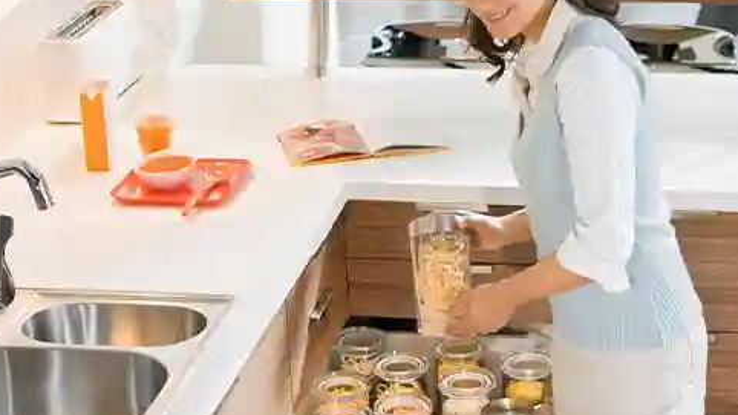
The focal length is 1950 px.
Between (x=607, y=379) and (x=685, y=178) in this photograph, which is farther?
(x=685, y=178)

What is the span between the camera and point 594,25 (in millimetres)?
2559

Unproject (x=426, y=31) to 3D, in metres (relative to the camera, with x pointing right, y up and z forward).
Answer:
(0.11, 0.35, 3.87)

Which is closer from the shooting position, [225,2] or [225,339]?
[225,339]

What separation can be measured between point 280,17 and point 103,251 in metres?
1.32

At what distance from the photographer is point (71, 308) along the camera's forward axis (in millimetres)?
2827

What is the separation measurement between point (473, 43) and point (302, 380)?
0.63 meters

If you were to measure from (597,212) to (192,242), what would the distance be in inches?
30.1

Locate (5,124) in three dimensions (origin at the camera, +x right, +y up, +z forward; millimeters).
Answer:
(-618, 140, 3341)

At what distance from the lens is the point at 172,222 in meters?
3.13

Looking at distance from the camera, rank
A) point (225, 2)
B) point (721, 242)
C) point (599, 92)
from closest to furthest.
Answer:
1. point (599, 92)
2. point (721, 242)
3. point (225, 2)

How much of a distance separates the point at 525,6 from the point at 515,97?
19cm

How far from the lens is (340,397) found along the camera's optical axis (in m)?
3.06

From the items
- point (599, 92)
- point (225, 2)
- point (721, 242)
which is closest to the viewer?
point (599, 92)

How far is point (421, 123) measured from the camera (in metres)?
3.60

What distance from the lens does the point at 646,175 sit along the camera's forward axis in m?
2.64

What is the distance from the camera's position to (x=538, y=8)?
8.45 feet

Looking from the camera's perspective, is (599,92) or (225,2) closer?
(599,92)

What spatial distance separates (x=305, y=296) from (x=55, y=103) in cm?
72

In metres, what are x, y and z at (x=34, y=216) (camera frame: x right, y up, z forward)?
(-0.54, -0.02, 3.19)

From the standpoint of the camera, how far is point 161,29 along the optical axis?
3.90 m

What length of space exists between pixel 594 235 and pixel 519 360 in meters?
0.75

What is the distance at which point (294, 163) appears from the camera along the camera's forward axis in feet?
11.0
